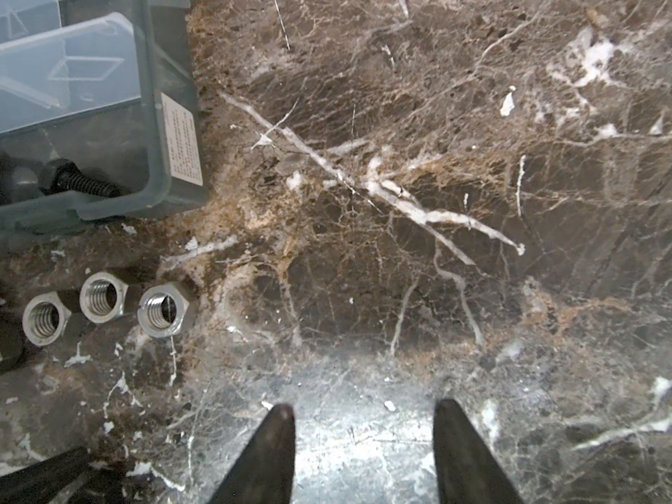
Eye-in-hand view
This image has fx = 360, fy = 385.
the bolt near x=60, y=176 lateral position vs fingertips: 149 mm left
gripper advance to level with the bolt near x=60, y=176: 108 mm
